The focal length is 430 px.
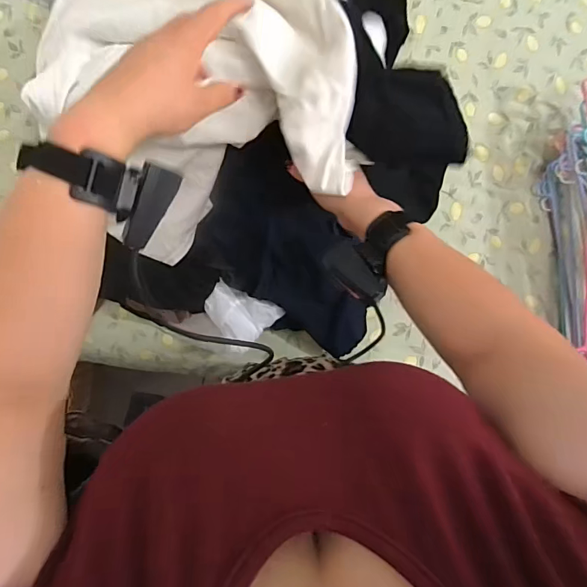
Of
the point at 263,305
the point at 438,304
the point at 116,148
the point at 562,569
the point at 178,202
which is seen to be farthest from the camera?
the point at 263,305

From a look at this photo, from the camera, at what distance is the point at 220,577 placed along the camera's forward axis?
0.177 m

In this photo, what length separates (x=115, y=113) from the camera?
0.959ft

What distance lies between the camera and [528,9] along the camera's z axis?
76.1 centimetres

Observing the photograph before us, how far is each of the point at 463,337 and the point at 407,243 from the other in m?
0.105

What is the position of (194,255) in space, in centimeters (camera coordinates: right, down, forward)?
(-14.9, -5.7, 65.4)

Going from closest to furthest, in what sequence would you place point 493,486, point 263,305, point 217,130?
point 493,486 < point 217,130 < point 263,305

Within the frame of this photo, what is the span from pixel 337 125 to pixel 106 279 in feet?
1.443

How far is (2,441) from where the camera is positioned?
0.830 ft

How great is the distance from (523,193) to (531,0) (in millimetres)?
336

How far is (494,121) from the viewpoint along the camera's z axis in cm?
75.7

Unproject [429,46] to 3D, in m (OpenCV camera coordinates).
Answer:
(0.235, -0.427, 0.752)

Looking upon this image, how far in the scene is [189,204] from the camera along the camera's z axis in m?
0.590

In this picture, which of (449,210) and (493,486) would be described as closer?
(493,486)

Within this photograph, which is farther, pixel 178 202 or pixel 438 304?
pixel 178 202

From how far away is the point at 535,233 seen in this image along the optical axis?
30.33 inches

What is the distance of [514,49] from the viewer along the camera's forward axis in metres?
0.762

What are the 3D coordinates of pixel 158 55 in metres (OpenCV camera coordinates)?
(-0.094, -0.166, 0.302)

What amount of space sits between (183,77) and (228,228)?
337 mm

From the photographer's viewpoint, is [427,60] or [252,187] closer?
[252,187]

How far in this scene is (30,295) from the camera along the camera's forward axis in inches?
11.14

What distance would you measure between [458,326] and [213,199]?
0.409 metres

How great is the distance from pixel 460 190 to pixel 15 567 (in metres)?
0.769
